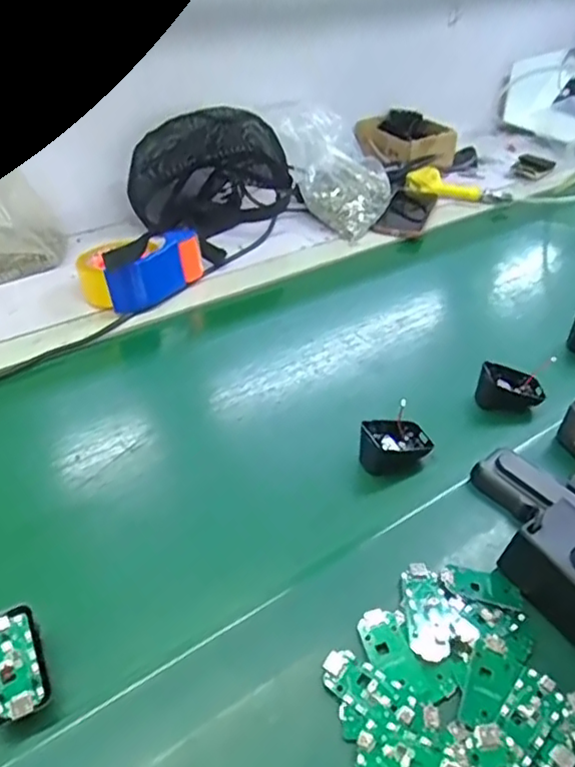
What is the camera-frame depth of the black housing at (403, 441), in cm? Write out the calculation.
Edge pixels: (359, 446), (433, 446)
Actual size across the view ≈ 7.2 cm
Apparent size = 433 - 359 = 74 px
Focal length ≈ 610 px
Depth = focal length × actual size / apparent size = 610 × 7.2 / 74 = 59.4 cm
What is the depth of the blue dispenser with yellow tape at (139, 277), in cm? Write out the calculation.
Edge pixels: (80, 285), (203, 261)
Actual size across the view ≈ 16.2 cm
Apparent size = √((203 - 80)² + (285 - 261)²) = 125 px
Depth = focal length × actual size / apparent size = 610 × 16.2 / 125 = 79.1 cm
